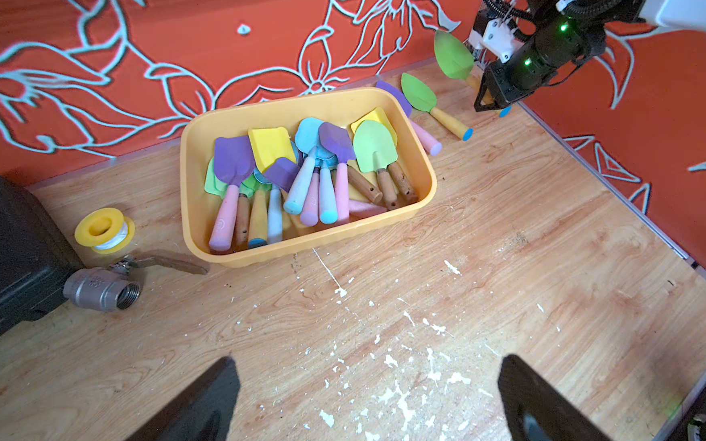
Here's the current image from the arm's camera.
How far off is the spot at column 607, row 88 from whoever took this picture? 51.5 cm
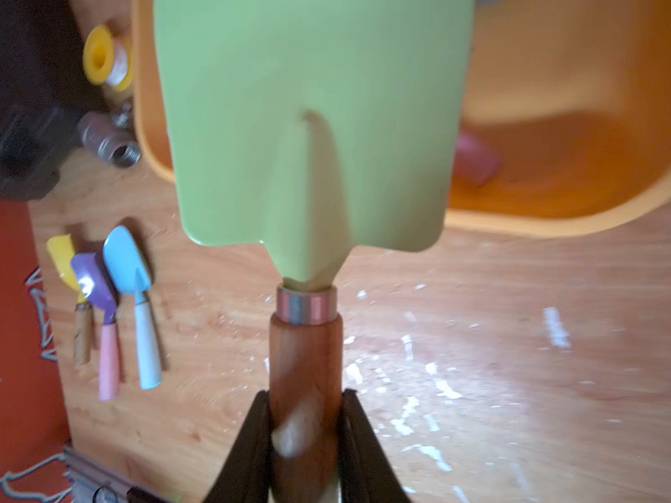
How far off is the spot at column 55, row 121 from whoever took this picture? 29.3 cm
